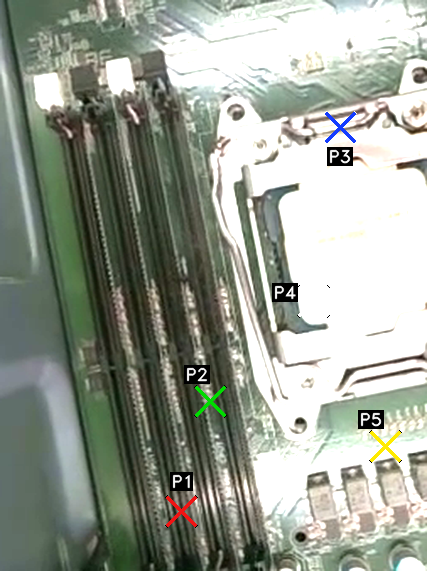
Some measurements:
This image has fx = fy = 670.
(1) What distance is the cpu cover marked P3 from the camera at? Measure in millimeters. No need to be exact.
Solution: roughly 191 mm
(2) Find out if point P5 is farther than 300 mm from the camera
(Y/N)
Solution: N
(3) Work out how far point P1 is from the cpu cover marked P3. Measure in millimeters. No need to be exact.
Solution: roughly 120 mm
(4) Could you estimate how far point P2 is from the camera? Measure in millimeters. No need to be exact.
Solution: roughly 198 mm
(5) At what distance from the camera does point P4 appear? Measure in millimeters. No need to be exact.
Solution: roughly 188 mm
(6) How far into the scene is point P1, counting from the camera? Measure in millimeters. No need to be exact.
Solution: roughly 197 mm
